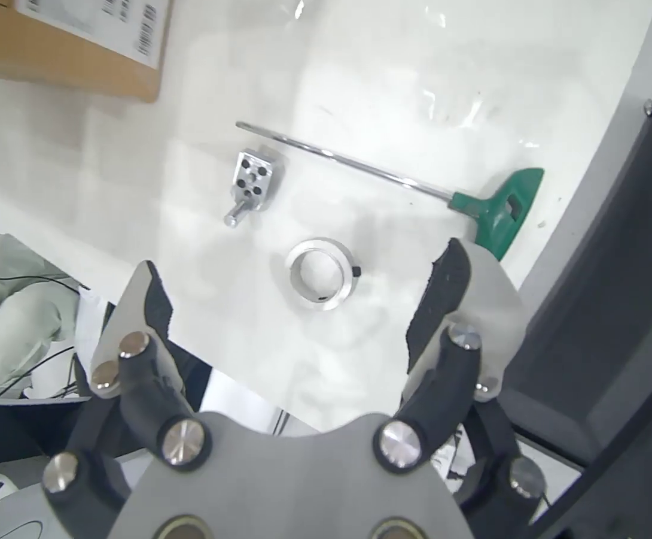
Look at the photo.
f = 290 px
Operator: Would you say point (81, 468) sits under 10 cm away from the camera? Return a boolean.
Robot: True
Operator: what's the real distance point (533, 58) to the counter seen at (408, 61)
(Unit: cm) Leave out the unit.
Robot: 7
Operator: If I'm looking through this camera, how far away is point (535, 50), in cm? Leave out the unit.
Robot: 14
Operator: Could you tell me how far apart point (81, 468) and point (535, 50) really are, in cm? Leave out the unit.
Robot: 24
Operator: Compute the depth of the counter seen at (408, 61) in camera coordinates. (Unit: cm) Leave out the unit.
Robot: 16
